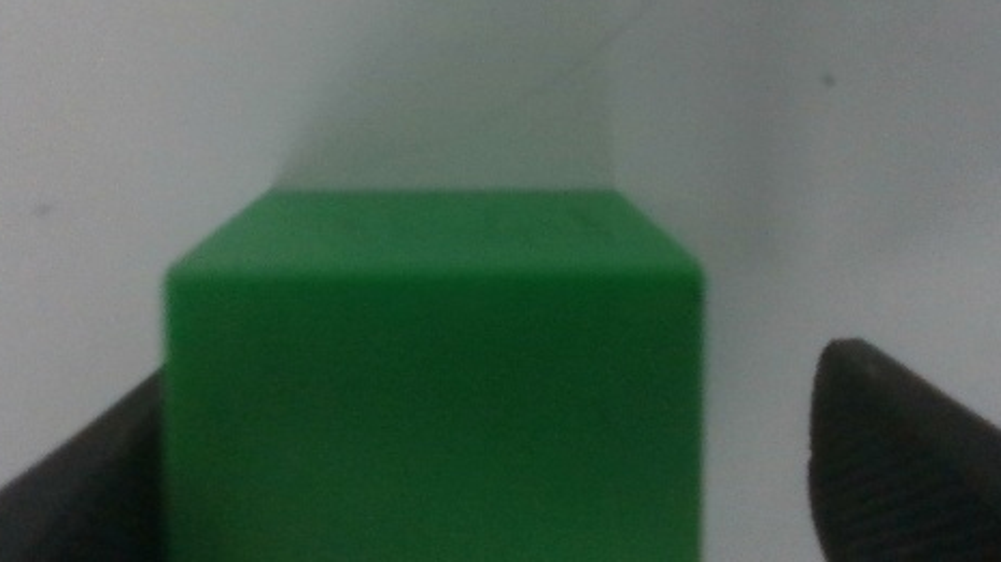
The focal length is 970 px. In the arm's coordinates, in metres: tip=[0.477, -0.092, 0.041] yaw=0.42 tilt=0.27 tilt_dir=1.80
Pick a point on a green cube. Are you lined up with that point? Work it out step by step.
Green cube: pixel (435, 369)
Where the gripper would land: (525, 413)
Offset right in the image ~ -0.010 m
Offset up in the image ~ 0.013 m
Image right, in the arm's axes = (cos(yaw), sin(yaw)) = (cos(0.42), sin(0.42)) = (0.913, 0.408)
Image up, in the arm's axes = (-sin(yaw), cos(yaw)) = (-0.408, 0.913)
Move = offset right * image right + offset up * image up = -0.010 * (0.913, 0.408) + 0.013 * (-0.408, 0.913) = (-0.014, 0.008) m
Goal = tip + move = (0.477, -0.092) + (-0.014, 0.008) = (0.463, -0.084) m
Distance to move = sqrt((-0.014)**2 + 0.008**2) = 0.016 m
Lined up (within 0.02 m)? 0.016 < 0.02, so yes
